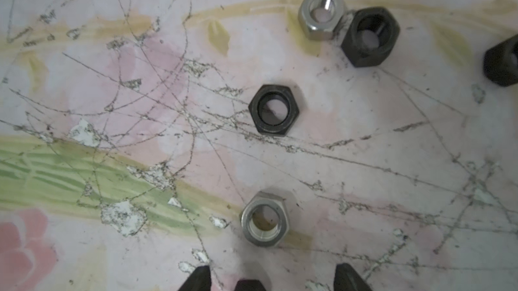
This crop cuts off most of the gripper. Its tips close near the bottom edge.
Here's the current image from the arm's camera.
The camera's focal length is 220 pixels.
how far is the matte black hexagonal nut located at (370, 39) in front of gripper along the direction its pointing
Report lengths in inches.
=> Approximately 2.7 in.
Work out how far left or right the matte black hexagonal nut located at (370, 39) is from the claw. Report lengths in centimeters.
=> 5.3 cm to the right.
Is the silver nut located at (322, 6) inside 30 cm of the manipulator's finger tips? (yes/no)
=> Yes.
